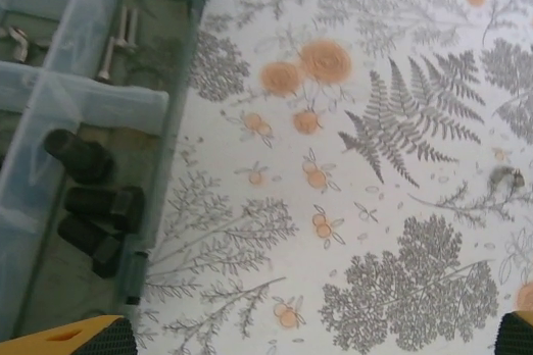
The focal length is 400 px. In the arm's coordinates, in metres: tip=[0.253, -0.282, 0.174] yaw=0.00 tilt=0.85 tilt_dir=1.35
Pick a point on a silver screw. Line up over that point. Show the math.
Silver screw: at (110, 54)
Where the gripper would land: (253, 340)
Error right in the image ≈ -0.105 m
Error up in the image ≈ 0.183 m
Image right, in the arm's axes = (cos(yaw), sin(yaw)) = (cos(0.00), sin(0.00)) = (1.000, 0.000)
Image up, in the arm's axes = (-sin(yaw), cos(yaw)) = (0.000, 1.000)
Move = error right × image right + error up × image up = -0.105 × (1.000, 0.000) + 0.183 × (0.000, 1.000) = (-0.105, 0.183) m
New position = tip + move = (0.253, -0.282) + (-0.105, 0.183) = (0.148, -0.099) m
Length of the move = √((-0.105)² + 0.183²) = 0.211 m
Lined up before the move (within 0.02 m)? 0.211 ≥ 0.02, so no
